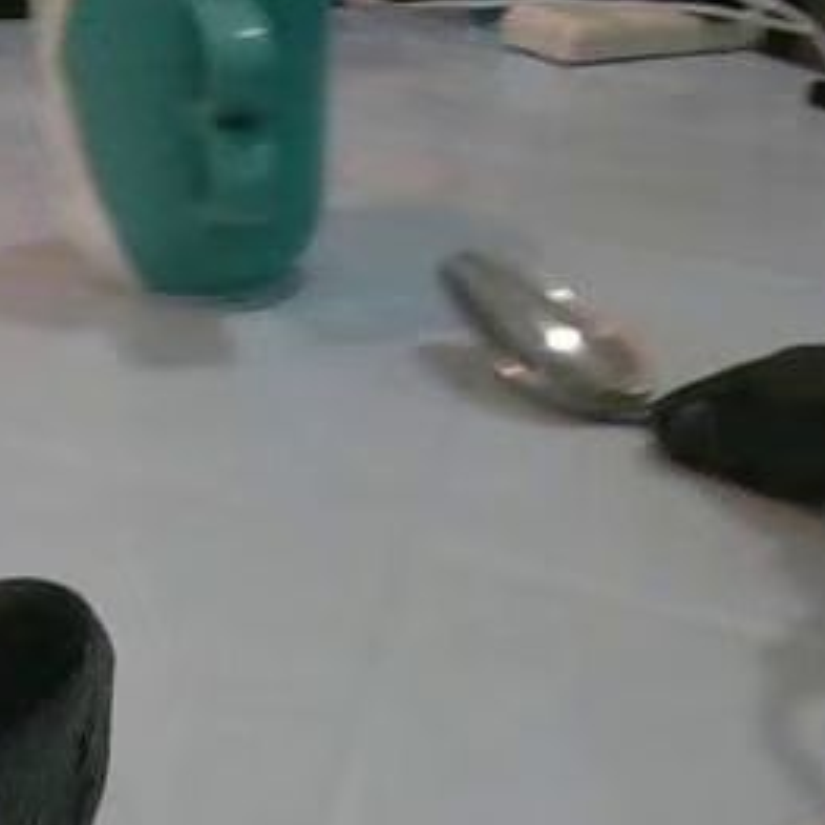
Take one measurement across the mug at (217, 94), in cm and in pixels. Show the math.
True span ≈ 7.6 cm
Endpoints: (43, 87), (326, 100)
Span in the image = √((326 - 43)² + (100 - 87)²) = 283 px
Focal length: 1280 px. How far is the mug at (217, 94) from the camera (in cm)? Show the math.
Depth = focal length × true span / span in the image = 1280 × 7.6 / 283 = 34.4 cm
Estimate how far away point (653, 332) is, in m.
0.381
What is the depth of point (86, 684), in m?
0.094
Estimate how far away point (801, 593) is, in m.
0.264
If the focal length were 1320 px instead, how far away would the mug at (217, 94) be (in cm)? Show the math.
Depth = focal length × true span / span in the image = 1320 × 7.6 / 283 = 35.4 cm
